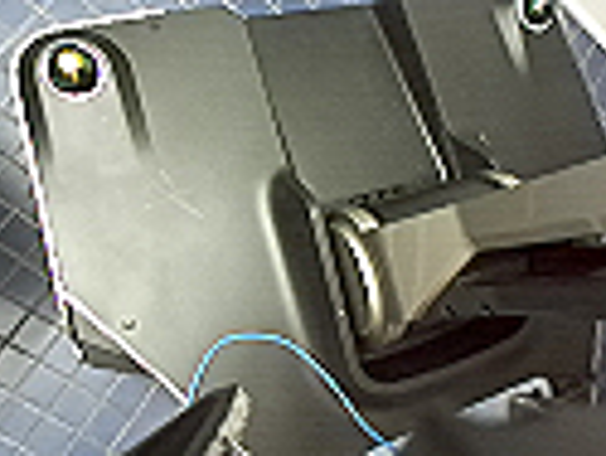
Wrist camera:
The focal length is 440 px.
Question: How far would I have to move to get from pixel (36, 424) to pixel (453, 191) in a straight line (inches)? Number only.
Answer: 24.8

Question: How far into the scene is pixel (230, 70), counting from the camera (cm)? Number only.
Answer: 43.4

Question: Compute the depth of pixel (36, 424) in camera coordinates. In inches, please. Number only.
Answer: 23.3

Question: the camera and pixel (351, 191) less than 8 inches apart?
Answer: no

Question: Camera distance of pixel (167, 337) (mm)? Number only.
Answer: 363

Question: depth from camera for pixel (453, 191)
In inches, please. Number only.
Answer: 15.4

